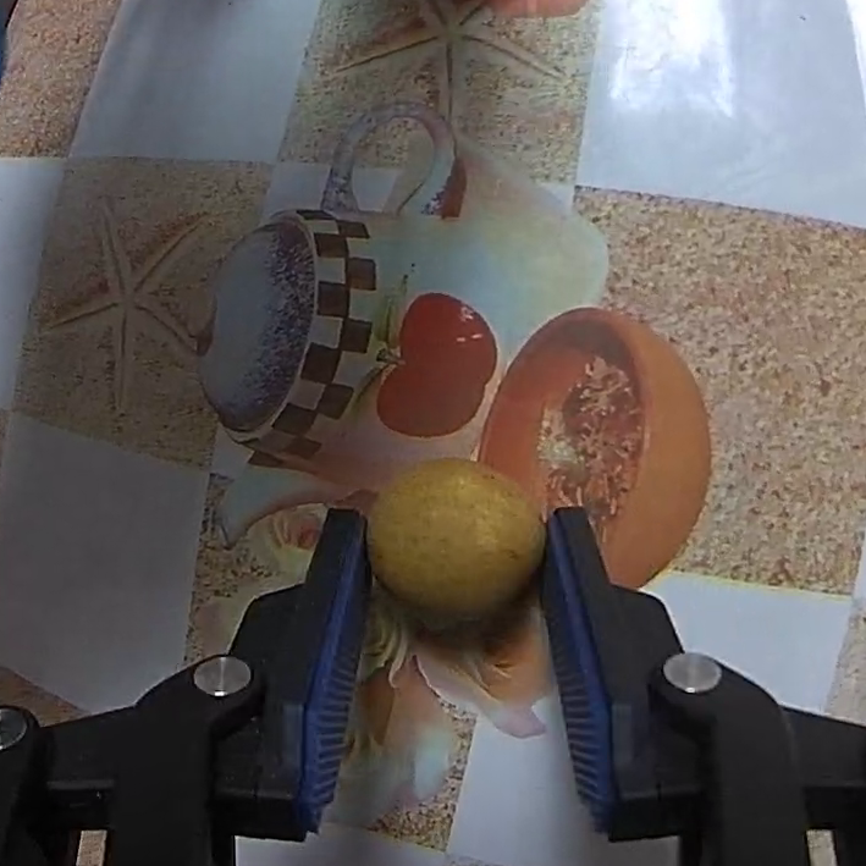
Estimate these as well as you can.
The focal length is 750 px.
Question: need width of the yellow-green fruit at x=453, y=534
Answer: 2.7 cm

